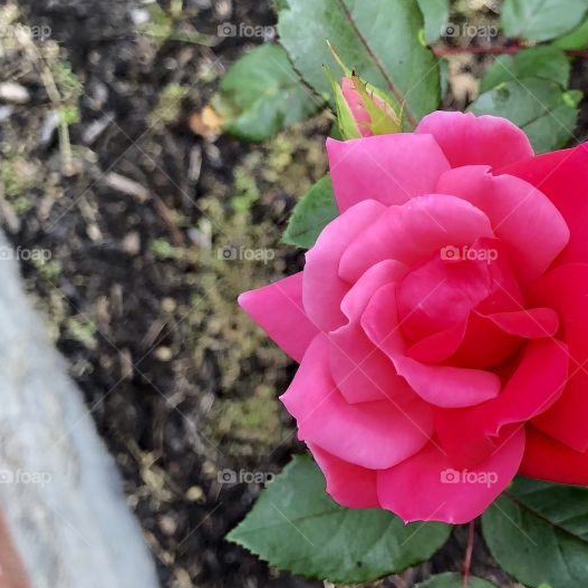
i need the depth for the pink rose bloom at (x=466, y=317)
No need to be exact.
23 centimetres
From this vantage point, how far off is the rose petal at (x=585, y=350)? No need to be exact.
24 centimetres
